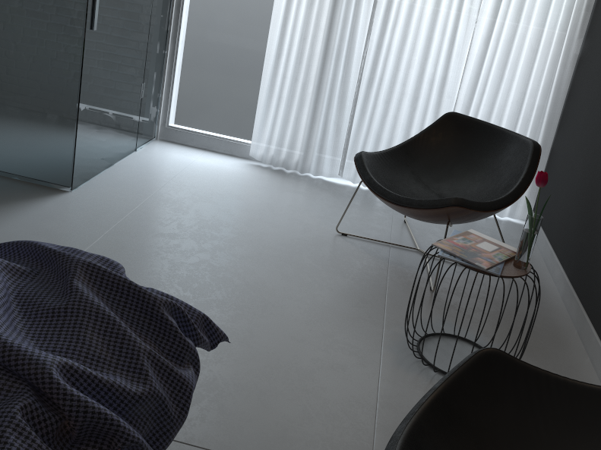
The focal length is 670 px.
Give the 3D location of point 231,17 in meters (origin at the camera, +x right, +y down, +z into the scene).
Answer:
(-0.45, -1.34, 4.23)

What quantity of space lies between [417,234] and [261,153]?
48.5 inches

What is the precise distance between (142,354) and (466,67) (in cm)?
319

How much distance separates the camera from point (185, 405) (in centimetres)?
139

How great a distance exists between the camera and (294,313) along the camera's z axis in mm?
2706

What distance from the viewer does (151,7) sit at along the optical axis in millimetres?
3877

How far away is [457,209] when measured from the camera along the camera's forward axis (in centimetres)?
296

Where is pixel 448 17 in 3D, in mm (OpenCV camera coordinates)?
(881, -1235, 3895)

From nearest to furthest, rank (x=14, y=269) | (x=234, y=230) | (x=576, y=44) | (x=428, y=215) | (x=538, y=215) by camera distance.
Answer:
(x=14, y=269) → (x=538, y=215) → (x=428, y=215) → (x=234, y=230) → (x=576, y=44)

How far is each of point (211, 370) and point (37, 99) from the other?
1.81 meters

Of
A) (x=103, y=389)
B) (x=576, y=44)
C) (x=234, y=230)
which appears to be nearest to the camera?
(x=103, y=389)

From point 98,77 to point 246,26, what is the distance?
47.4 inches

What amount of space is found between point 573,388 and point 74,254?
4.15ft

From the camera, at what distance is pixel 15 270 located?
142cm

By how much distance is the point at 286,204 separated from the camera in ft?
12.5

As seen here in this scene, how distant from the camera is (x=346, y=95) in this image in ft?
13.7

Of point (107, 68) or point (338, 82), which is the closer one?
point (107, 68)

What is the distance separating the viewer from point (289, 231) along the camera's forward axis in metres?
3.47

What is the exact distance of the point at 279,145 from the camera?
432cm

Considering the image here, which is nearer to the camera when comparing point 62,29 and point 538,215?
point 538,215

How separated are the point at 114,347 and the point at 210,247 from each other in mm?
1812

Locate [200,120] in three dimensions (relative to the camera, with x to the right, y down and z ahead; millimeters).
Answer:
(-675, -711, 4508)

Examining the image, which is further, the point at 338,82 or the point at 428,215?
the point at 338,82
